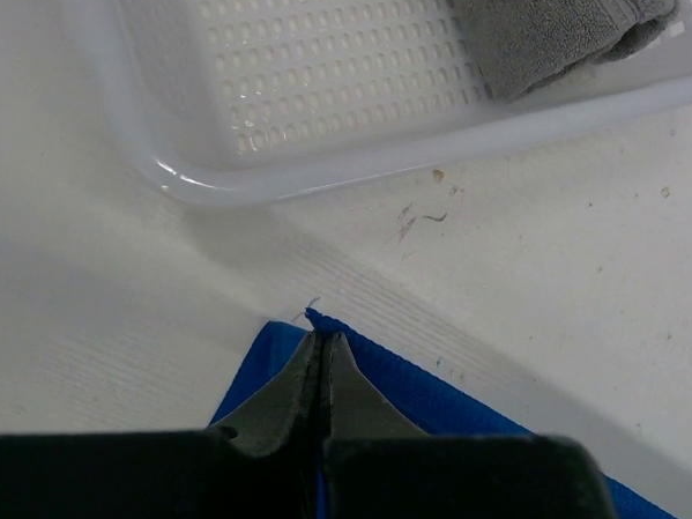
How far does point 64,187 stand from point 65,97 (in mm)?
49

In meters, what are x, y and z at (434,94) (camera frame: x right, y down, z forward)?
(0.056, -0.104, 0.284)

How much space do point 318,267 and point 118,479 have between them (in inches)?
9.26

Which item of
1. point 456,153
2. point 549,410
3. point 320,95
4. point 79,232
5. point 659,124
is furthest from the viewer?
point 659,124

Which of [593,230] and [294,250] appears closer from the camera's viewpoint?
[294,250]

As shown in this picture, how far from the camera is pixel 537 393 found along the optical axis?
11.47 inches

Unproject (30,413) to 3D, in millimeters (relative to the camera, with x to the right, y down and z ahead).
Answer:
(-162, 79, 230)

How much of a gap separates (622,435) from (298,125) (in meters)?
0.298

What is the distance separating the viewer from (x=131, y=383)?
0.240 metres

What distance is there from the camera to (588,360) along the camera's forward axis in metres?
0.301

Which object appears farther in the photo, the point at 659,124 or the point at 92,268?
the point at 659,124

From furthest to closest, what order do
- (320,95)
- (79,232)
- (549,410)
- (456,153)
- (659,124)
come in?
(659,124)
(549,410)
(320,95)
(79,232)
(456,153)

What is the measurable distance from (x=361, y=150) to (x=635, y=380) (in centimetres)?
27.2

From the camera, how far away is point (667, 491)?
308 millimetres

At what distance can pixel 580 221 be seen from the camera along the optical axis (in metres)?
0.307

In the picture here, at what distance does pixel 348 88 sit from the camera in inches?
10.74

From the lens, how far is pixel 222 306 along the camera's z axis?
0.830ft

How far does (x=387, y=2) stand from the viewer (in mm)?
282

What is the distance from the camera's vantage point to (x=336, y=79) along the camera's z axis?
0.272 metres

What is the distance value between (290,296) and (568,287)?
18.8 cm

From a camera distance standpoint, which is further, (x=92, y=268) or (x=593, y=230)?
(x=593, y=230)

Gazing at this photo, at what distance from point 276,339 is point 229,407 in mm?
46

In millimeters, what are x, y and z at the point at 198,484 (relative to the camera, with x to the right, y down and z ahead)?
(-10, 16, 31)
